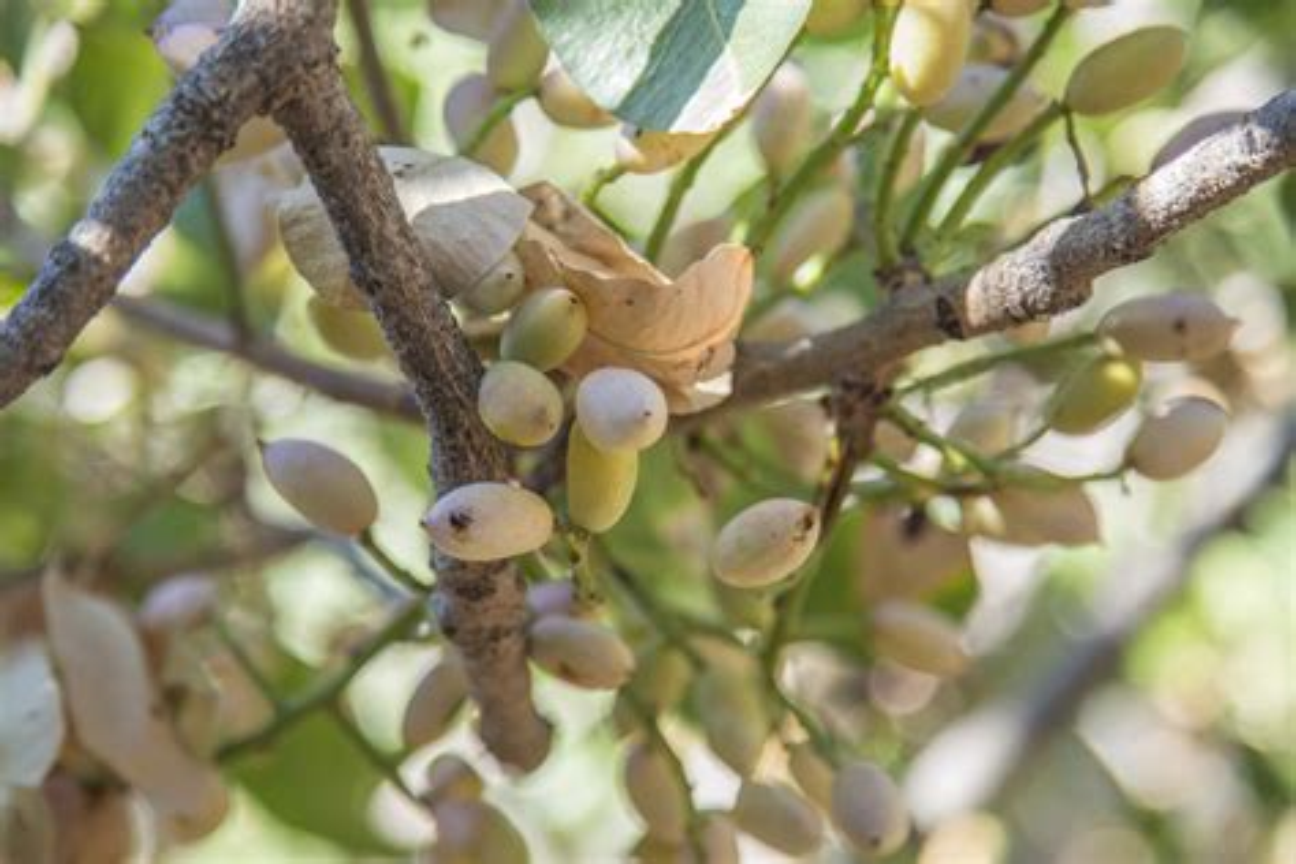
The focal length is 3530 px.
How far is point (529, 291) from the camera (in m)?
0.495
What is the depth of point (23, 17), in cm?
66.5
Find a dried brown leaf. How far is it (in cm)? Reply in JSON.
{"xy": [641, 302], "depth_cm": 49.2}
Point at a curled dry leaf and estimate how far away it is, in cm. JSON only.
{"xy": [124, 706], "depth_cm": 60.2}
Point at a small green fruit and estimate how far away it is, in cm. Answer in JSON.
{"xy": [488, 523], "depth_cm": 47.7}
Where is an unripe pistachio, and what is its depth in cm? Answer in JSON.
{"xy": [1168, 326], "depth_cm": 53.1}
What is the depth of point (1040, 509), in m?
0.557
